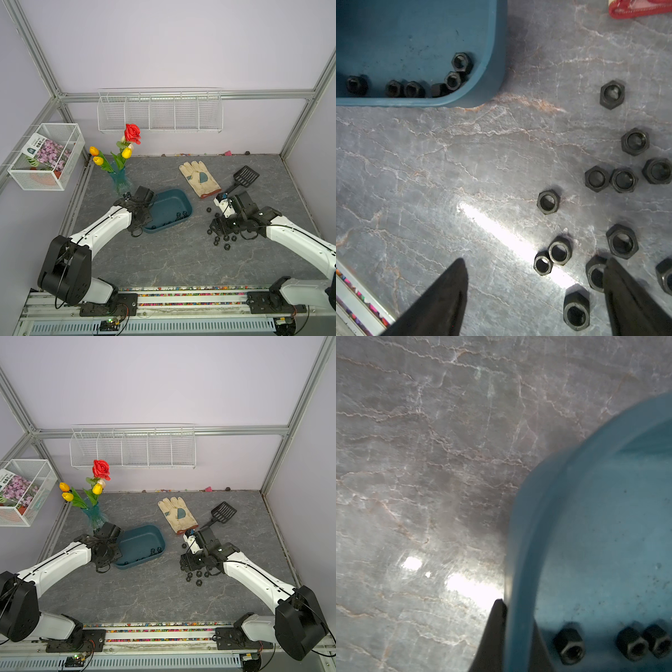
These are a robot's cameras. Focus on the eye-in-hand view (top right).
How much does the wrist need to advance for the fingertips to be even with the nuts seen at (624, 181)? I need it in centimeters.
Roughly 8.6 cm ahead of the tips.

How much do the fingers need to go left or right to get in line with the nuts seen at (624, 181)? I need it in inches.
3.2 in to the right, roughly.

